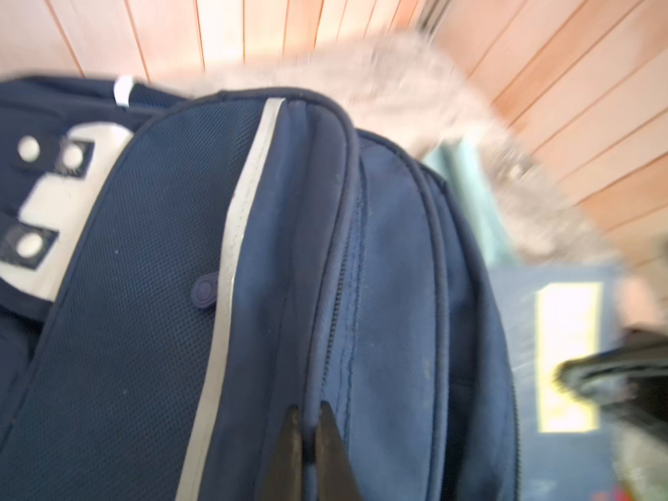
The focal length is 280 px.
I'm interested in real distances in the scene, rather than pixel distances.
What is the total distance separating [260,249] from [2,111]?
0.27 meters

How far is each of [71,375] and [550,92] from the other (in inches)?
28.43

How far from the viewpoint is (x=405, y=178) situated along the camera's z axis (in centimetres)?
14.7

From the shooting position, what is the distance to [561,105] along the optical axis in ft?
1.75

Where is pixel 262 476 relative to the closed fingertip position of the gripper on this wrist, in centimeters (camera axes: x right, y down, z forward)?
(-1.6, 2.1, 0.2)

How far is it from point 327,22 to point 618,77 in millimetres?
453

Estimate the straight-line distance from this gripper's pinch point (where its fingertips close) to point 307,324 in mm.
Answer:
29

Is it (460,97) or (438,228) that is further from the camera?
(460,97)

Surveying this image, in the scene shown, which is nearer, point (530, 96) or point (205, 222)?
point (205, 222)

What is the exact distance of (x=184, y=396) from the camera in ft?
0.37

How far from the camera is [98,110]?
0.713 feet

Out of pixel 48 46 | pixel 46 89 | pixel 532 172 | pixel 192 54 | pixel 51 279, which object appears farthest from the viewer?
pixel 532 172

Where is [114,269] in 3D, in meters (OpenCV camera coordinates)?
(-0.118, 0.010, 0.140)

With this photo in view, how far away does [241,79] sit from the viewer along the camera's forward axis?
1.261 ft

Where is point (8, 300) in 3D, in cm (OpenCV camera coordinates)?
(-20.8, 2.9, 15.8)

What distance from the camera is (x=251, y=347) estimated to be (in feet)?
0.37

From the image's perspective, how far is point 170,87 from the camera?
34.9 cm

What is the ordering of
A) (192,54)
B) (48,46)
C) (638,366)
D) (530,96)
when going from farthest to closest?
(530,96) → (192,54) → (48,46) → (638,366)

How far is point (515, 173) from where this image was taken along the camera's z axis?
19.46 inches

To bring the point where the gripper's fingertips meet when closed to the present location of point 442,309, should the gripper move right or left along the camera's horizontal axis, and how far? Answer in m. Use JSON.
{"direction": "right", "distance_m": 0.054}

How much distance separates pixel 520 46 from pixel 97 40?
2.129 feet

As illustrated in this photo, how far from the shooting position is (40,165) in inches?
7.57

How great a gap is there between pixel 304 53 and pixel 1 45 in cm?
36.2

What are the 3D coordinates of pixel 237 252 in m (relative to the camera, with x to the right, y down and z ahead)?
(-0.045, 0.001, 0.126)

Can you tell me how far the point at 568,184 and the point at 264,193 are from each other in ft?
2.12

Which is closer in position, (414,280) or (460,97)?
(414,280)

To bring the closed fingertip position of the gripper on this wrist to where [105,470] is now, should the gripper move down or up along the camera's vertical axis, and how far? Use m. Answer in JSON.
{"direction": "down", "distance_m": 0.031}
